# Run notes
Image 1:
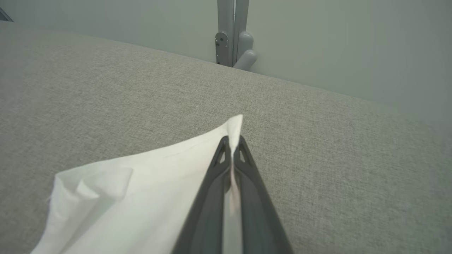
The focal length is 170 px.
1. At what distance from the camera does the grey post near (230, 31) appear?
45.8 centimeters.
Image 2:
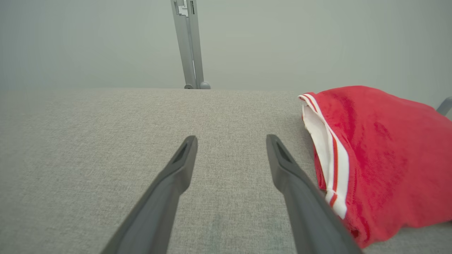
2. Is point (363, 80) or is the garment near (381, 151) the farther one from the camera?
Point (363, 80).
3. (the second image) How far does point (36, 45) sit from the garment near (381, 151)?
104.9 centimeters.
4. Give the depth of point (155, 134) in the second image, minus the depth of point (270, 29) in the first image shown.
-18.4 centimeters.
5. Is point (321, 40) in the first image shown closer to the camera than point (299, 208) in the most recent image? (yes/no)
No.
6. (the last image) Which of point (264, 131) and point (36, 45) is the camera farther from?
Point (36, 45).
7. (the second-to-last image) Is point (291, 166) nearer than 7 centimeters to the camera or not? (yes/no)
No.
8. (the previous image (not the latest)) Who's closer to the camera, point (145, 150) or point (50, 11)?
Point (145, 150).
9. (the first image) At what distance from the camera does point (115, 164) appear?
12.7 centimeters.
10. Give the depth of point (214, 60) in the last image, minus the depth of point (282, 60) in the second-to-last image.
14.9 centimeters.
